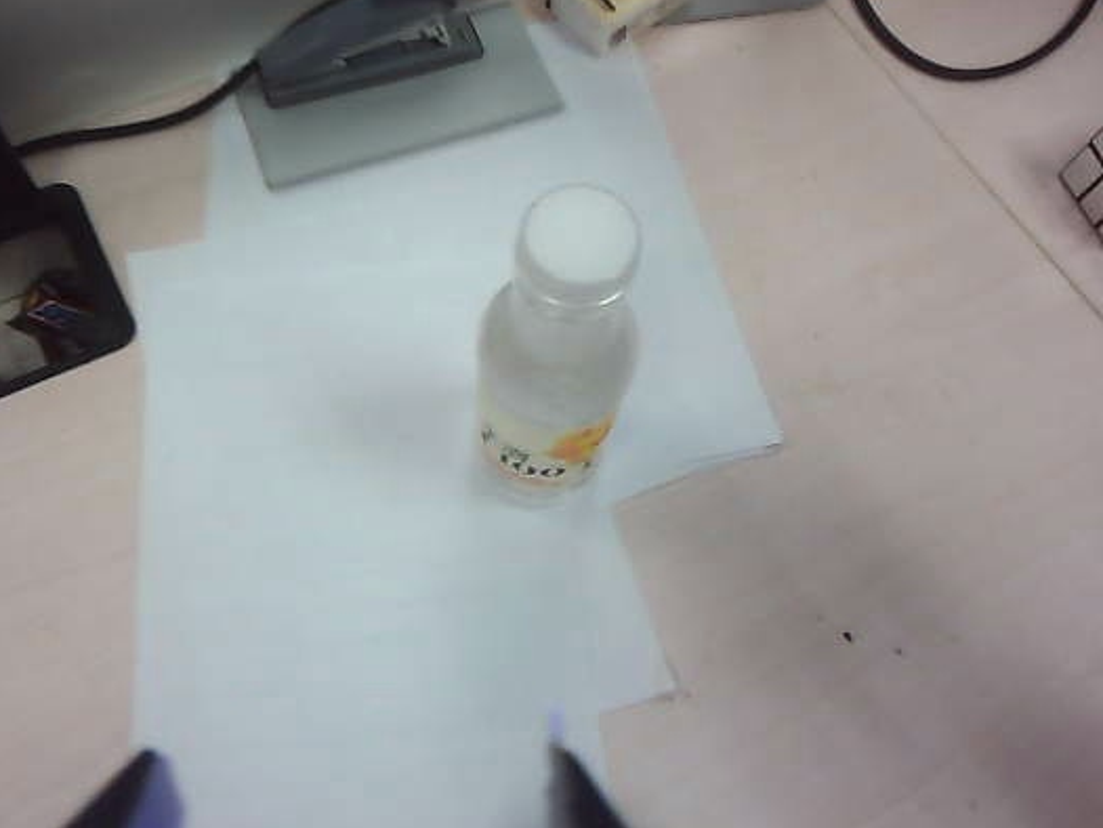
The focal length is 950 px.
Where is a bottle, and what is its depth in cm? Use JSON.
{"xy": [559, 326], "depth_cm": 32.2}
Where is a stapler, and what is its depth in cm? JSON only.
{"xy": [400, 30], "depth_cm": 54.9}
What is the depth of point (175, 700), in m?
0.436
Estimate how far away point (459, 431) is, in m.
0.489
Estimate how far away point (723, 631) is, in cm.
45.2
